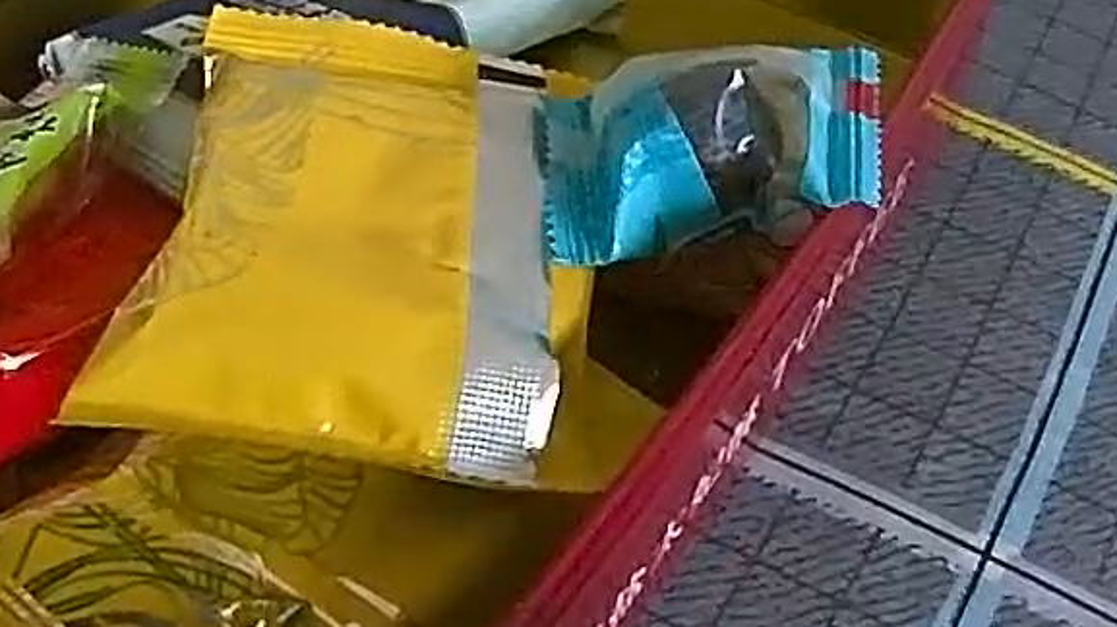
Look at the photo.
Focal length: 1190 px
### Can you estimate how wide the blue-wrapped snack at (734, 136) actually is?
Best guess: 2.8 cm.

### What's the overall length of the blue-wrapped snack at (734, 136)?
About 5.3 cm.

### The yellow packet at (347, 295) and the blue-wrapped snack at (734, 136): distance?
I get 6.4 cm.

